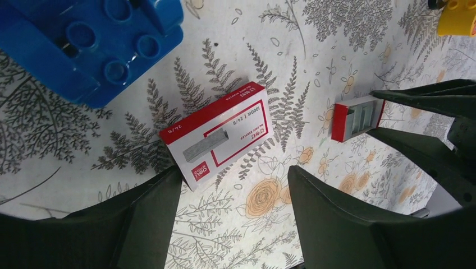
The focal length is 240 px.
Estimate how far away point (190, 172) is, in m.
0.14
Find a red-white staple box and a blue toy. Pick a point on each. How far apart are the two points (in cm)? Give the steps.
Red-white staple box: at (214, 137), depth ≈ 14.0 cm
Blue toy: at (86, 44), depth ≈ 8.4 cm
Difference across the image ≈ 5.1 cm
Depth difference = 14.0 - 8.4 = 5.6 cm
Straight-line distance = √(difference across the image² + depth difference²) = √(5.1² + 5.6²) = 7.6 cm
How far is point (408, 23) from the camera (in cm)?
24.6
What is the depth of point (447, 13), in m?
0.28
